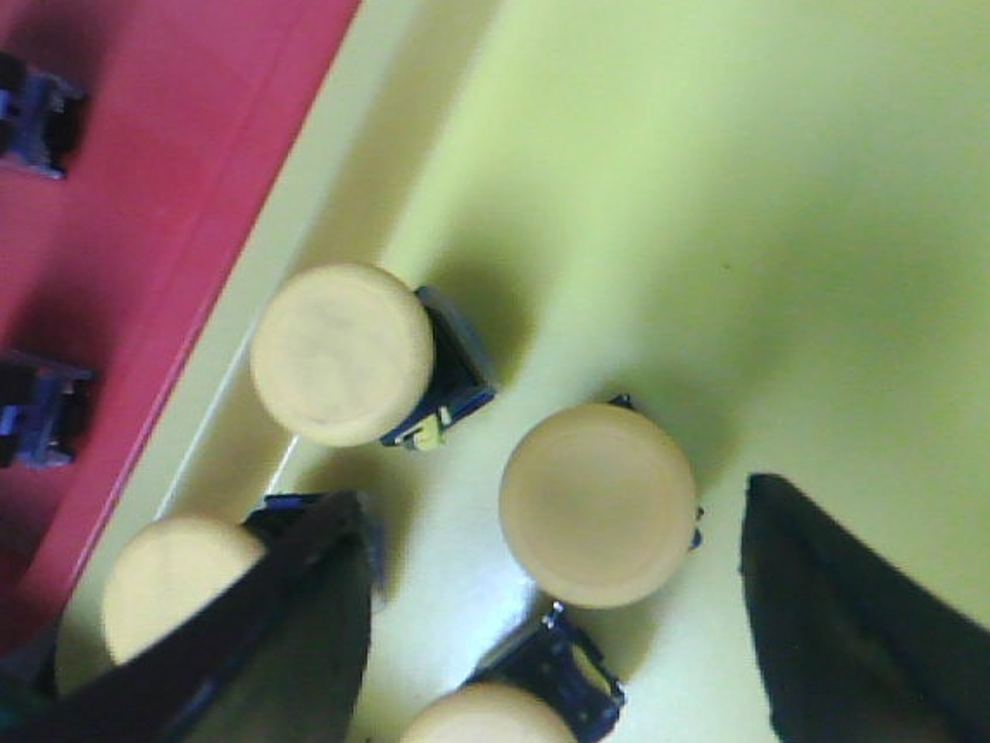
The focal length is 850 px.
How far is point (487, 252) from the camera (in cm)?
24.9
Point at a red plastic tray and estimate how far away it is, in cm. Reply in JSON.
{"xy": [199, 30], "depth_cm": 27.0}
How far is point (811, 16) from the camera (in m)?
0.240
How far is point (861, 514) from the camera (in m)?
0.223
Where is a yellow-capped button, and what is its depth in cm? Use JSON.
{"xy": [597, 490], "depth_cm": 16.6}
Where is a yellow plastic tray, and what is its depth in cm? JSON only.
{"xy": [763, 180], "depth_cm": 23.7}
